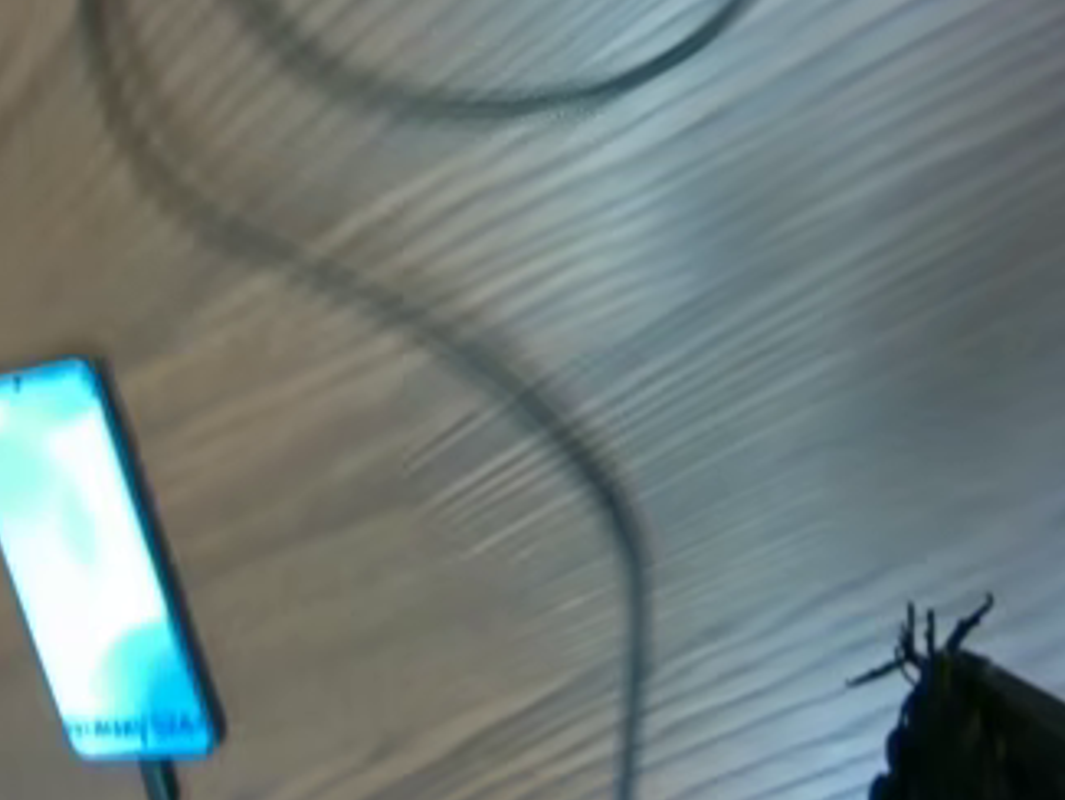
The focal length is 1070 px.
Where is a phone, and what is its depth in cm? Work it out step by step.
Pixel: (44, 427)
Opposite edges: (23, 370), (153, 759)
Size in pixels = √((153 − 23)² + (759 − 370)²) = 410 px
Real size ≈ 16.3 cm
Distance from the camera = focal length × real size ÷ size in pixels = 1070 × 16.3 ÷ 410 = 42.5 cm
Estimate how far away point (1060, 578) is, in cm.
28.8
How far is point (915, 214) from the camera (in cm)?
28.1
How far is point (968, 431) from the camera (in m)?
0.288
